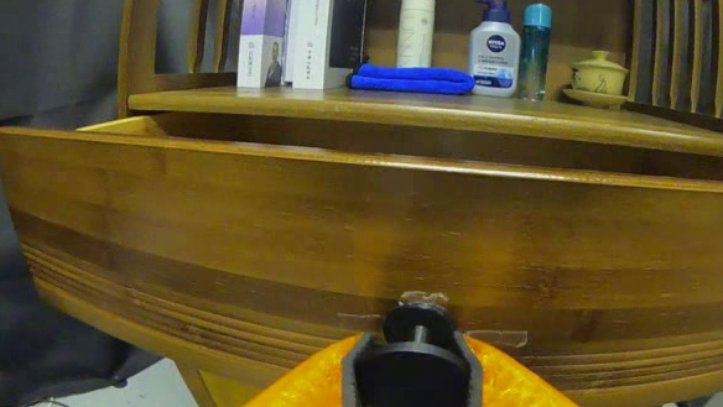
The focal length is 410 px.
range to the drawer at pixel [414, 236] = 14 centimeters
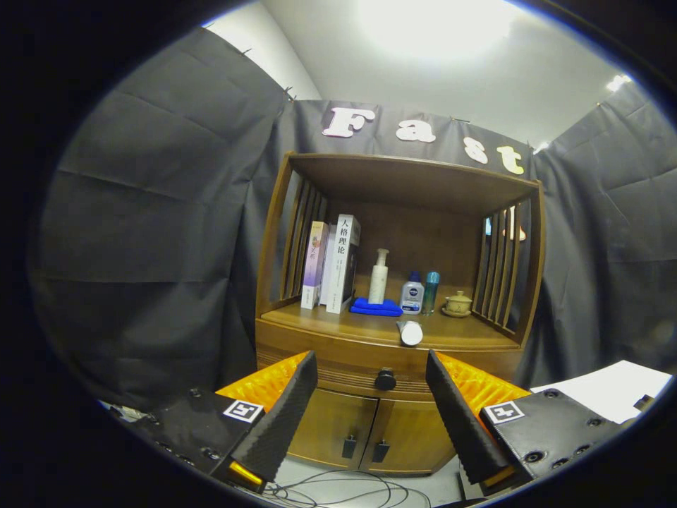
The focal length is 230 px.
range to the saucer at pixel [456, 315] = 57 centimeters
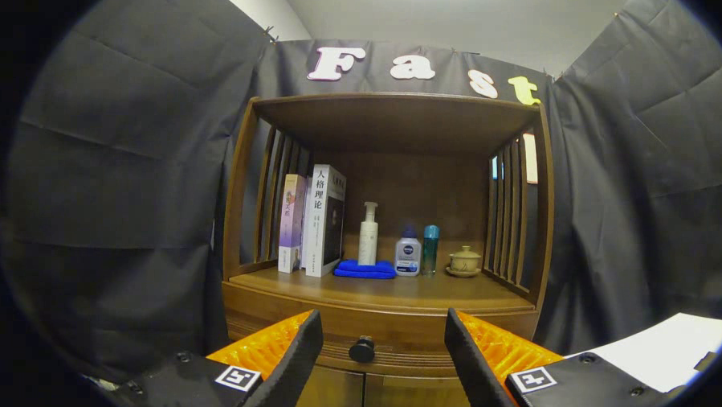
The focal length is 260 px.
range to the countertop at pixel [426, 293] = 44 centimeters
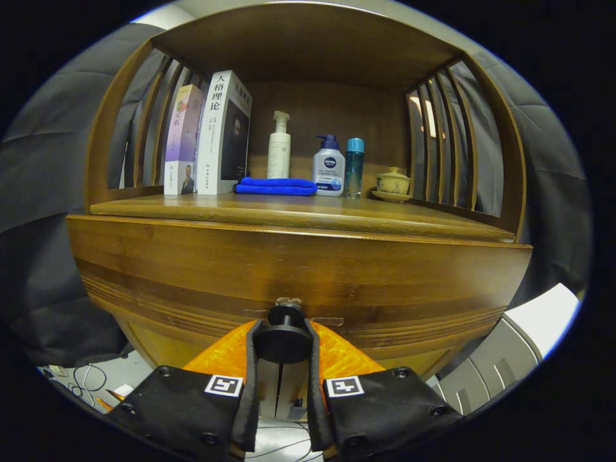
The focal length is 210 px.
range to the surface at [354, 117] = 46 centimeters
